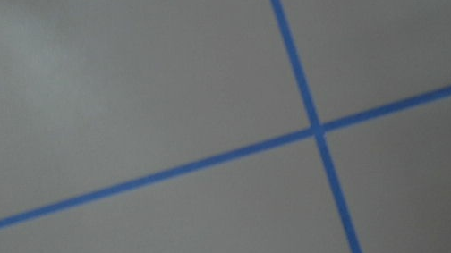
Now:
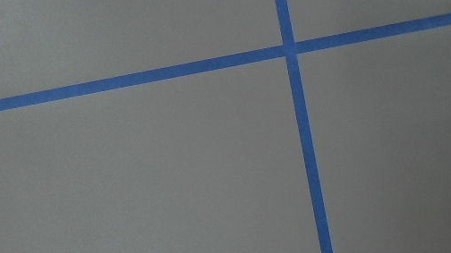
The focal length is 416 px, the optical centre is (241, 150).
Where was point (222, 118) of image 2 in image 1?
[267, 193]
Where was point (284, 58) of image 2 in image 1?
[313, 138]
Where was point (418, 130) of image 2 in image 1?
[441, 187]
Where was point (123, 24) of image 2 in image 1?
[181, 126]
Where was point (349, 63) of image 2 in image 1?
[370, 136]
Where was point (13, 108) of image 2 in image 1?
[103, 202]
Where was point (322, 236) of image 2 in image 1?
out of view
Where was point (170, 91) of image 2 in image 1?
[222, 176]
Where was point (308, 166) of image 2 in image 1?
[345, 228]
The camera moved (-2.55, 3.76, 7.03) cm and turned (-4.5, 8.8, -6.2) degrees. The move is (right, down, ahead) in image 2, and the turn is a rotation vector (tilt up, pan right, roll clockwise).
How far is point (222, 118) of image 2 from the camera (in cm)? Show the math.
In image 1: (267, 193)
Lens distortion: small
Without the rotation = (267, 193) rotated by (4.5, -8.8, 6.2) degrees = (200, 159)
Shift in y = 159 - 118 = 41 px
Pixels from centre = 159 - 150 = 9 px
Depth = (focal length × move down - pixels from centre × move ahead) / shift = (416 × 3.76 - 9 × 7.03) / 41 = (1564.16 - 63.27) / 41 = 1500.89 / 41 = 36.6 cm
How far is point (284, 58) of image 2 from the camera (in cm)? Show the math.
In image 1: (313, 138)
Lens distortion: small
Without the rotation = (313, 138) rotated by (4.5, -8.8, 6.2) degrees = (251, 110)
Shift in y = 110 - 58 = 52 px
Pixels from centre = 110 - 150 = -40 px
Depth = (focal length × move down - pixels from centre × move ahead) / shift = (416 × 3.76 - (-40) × 7.03) / 52 = (1564.16 - (-281.2)) / 52 = 1845.36 / 52 = 35.5 cm
